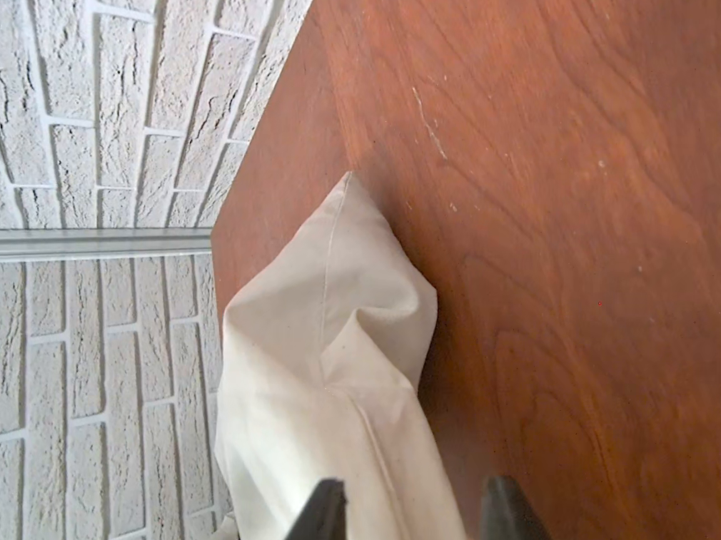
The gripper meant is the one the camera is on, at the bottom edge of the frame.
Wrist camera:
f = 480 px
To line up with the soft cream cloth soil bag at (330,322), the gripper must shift left.
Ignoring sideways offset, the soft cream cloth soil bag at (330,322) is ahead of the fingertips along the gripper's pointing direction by 11.8 centimeters.
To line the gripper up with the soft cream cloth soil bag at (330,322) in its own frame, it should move 4.2 centimeters left and 4.5 centimeters down.
